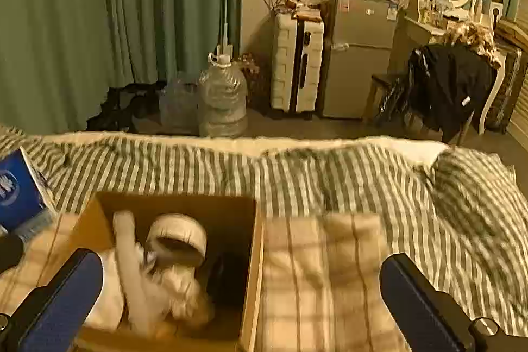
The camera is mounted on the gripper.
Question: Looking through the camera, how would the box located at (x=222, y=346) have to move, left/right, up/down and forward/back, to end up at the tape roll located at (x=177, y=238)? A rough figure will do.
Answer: Left 59 millimeters, up 61 millimeters, forward 135 millimeters.

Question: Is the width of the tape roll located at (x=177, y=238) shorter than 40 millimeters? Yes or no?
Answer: No.

